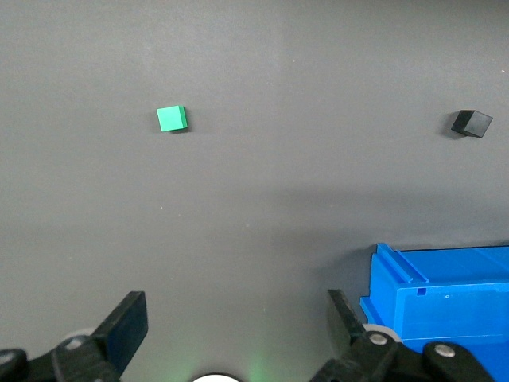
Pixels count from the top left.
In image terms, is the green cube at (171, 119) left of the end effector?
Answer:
Yes
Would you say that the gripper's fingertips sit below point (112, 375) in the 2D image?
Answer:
No.
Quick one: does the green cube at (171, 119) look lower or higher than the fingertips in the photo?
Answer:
Higher.
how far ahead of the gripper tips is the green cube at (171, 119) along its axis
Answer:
Approximately 33.6 centimeters.
